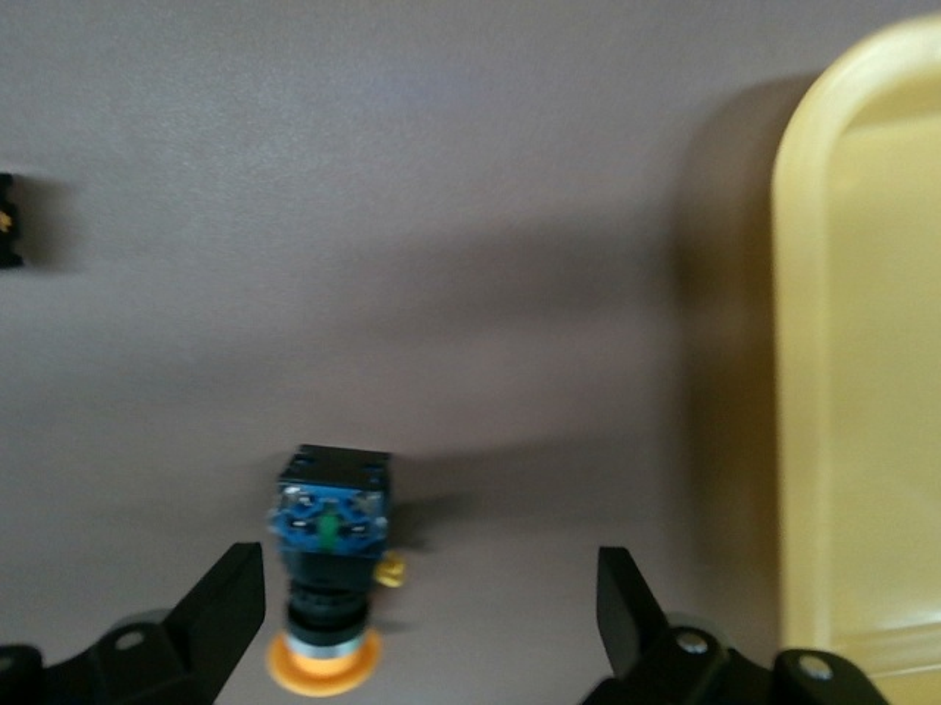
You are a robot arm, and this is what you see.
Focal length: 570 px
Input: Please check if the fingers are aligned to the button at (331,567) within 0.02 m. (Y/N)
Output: N
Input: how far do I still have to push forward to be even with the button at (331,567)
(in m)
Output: 0.019
